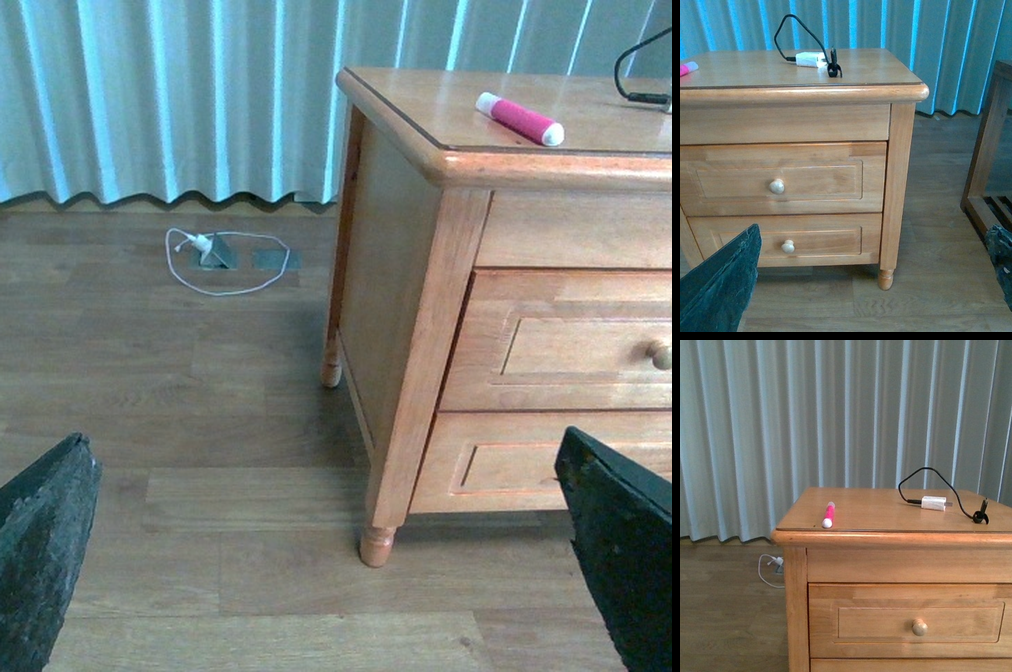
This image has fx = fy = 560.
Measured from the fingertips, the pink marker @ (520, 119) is 421 millimetres away.
